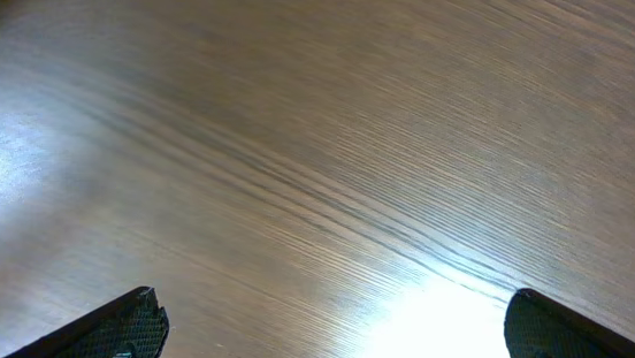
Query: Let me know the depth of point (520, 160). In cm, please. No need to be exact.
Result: The depth is 23 cm.
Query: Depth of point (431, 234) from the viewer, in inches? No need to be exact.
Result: 10 in, roughly.
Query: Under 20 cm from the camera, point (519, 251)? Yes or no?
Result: no
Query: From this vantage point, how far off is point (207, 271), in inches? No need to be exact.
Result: Looks like 11 in.
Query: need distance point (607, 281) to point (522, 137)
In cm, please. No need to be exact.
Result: They're about 12 cm apart.
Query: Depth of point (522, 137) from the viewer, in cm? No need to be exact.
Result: I'd estimate 23 cm.
